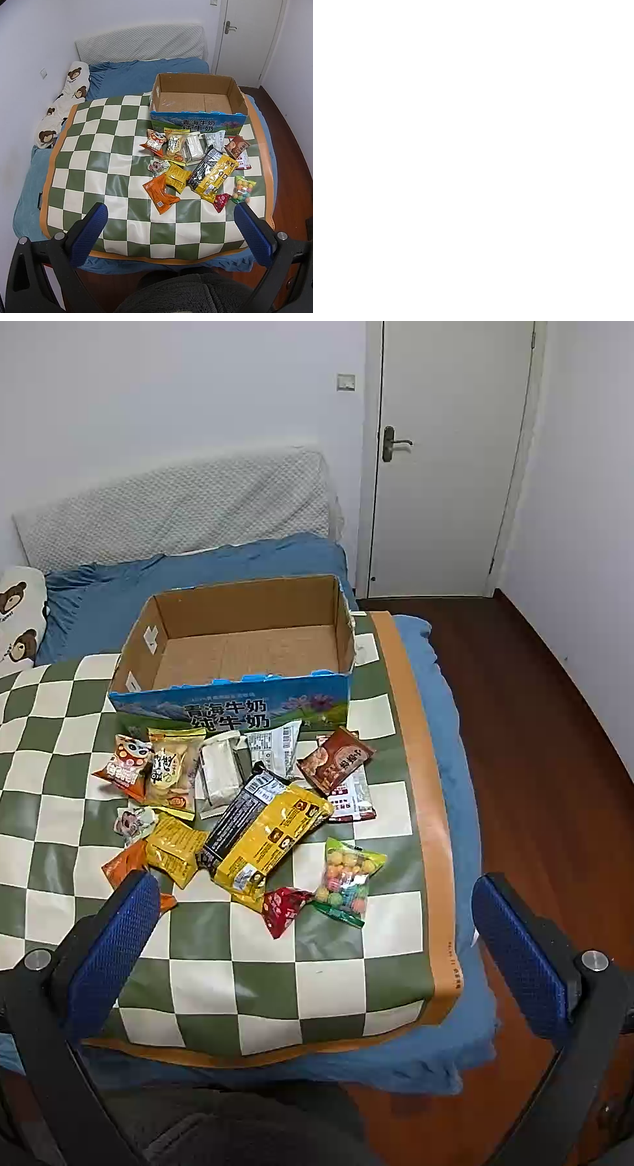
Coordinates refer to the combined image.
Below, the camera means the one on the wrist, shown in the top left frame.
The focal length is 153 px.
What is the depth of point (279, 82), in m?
1.592
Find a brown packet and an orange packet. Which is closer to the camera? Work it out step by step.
Brown packet: at (238, 146), depth ≈ 50.8 cm
Orange packet: at (161, 197), depth ≈ 45.9 cm
Compare the depths: 45.9 < 50.8
Closer: orange packet
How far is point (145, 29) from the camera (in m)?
1.259
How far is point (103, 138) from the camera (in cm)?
53.5
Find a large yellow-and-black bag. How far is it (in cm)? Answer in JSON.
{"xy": [213, 175], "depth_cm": 46.4}
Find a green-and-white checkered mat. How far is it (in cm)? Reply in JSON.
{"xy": [90, 163], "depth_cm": 48.9}
